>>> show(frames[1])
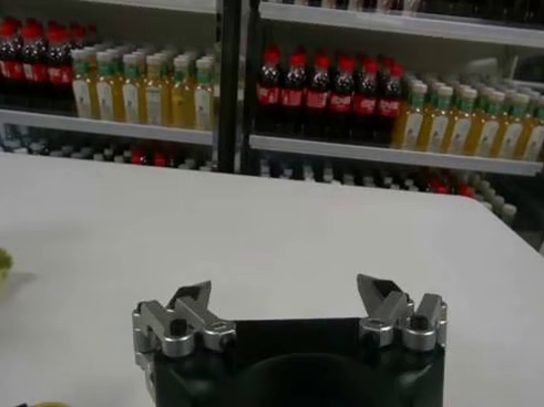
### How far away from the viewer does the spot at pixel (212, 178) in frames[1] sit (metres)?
Approximately 0.606m

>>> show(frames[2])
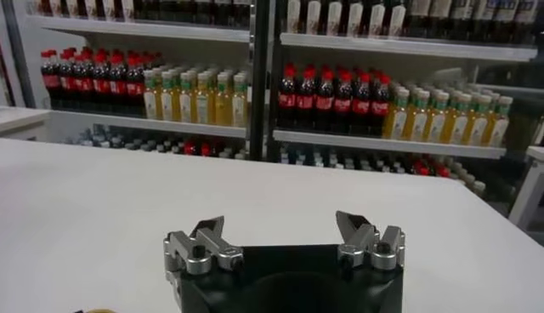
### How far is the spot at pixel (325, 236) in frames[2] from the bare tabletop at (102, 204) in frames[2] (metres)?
Approximately 0.348m

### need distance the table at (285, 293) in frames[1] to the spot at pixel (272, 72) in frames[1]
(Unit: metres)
Approximately 0.815m

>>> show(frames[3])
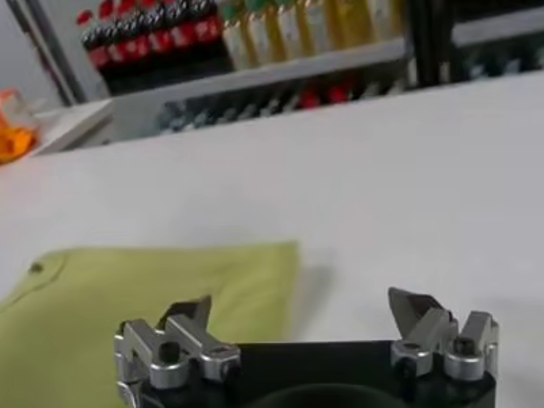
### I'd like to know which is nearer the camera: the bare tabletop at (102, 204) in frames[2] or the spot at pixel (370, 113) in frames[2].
The bare tabletop at (102, 204) in frames[2]

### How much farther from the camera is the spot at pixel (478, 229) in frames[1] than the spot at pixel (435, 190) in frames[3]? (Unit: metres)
0.154m

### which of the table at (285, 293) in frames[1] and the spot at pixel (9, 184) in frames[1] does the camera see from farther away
The spot at pixel (9, 184) in frames[1]

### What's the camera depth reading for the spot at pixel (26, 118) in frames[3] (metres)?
Approximately 1.002m

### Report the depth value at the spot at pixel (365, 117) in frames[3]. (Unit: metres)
Approximately 0.537m

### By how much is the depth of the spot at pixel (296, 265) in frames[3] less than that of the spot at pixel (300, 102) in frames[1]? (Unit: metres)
0.724m

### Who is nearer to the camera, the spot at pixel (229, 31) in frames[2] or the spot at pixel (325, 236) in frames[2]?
The spot at pixel (325, 236) in frames[2]

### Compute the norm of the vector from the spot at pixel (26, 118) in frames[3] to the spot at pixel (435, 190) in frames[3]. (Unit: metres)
Approximately 0.936m

